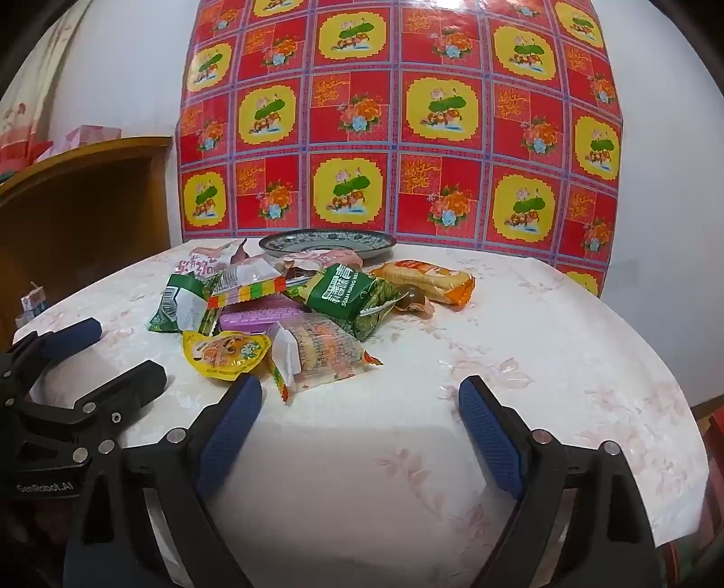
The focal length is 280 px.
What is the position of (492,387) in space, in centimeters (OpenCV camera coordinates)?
(6.4, 4.2, 12.4)

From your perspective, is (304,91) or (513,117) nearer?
(513,117)

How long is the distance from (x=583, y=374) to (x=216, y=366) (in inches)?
7.75

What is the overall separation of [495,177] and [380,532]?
1.502 feet

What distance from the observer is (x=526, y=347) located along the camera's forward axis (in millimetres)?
155

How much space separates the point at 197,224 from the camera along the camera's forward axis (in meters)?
0.488

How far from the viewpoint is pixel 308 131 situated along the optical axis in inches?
15.33

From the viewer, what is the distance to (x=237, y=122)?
1.287 ft

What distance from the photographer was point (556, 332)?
16.7 centimetres

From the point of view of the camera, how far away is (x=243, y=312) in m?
0.155

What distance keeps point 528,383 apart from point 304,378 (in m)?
0.116

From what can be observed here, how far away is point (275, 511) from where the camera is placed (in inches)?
2.64

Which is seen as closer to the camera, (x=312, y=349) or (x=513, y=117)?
(x=312, y=349)

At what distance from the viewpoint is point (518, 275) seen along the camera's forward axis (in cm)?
28.5

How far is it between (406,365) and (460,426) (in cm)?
4.8

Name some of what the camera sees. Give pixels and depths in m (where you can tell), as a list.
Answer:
- single blue-patterned plate (290, 242): 0.389 m
- clear-wrapped pastry packet (317, 353)

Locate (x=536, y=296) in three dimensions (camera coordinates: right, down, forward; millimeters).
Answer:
(164, -6, 227)

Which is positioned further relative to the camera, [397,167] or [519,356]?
[397,167]
